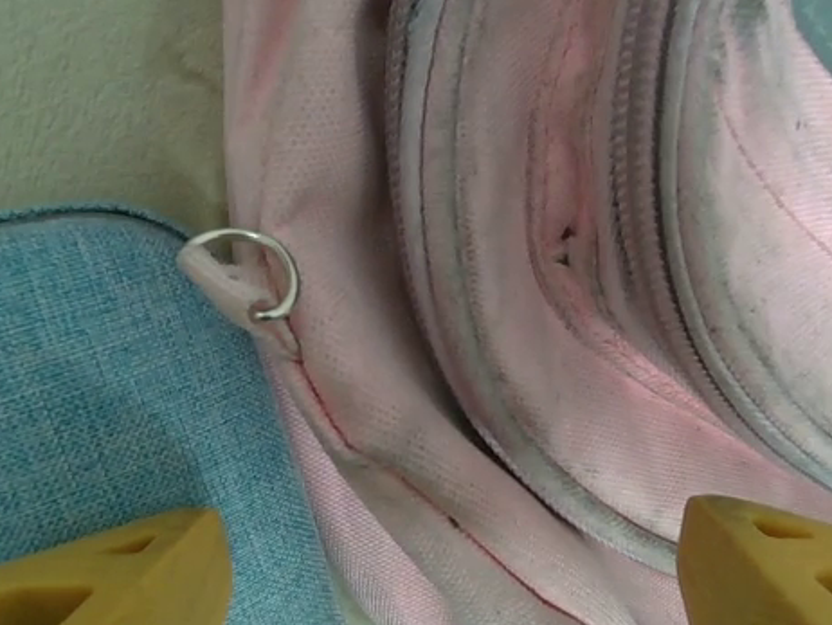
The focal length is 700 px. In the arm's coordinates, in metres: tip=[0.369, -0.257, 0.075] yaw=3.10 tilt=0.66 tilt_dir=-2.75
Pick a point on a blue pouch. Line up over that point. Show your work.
Blue pouch: pixel (35, 389)
Going straight down, the gripper lands at: (412, 505)
Gap right in the picture ≈ -0.044 m
Gap up in the picture ≈ 0.019 m
Picture right, in the arm's axes = (cos(yaw), sin(yaw)) = (cos(3.10), sin(3.10)) = (-0.999, 0.042)
Picture up, in the arm's axes = (-sin(yaw), cos(yaw)) = (-0.042, -0.999)
Move = gap right * picture right + gap up * picture up = -0.044 * (-0.999, 0.042) + 0.019 * (-0.042, -0.999) = (0.043, -0.021) m
Target = tip + move = (0.369, -0.257) + (0.043, -0.021) = (0.412, -0.278) m
Length of the move = sqrt(0.043^2 + (-0.021)^2) = 0.048 m
Lined up before the move (within 0.02 m)? 0.048 >= 0.02, so no
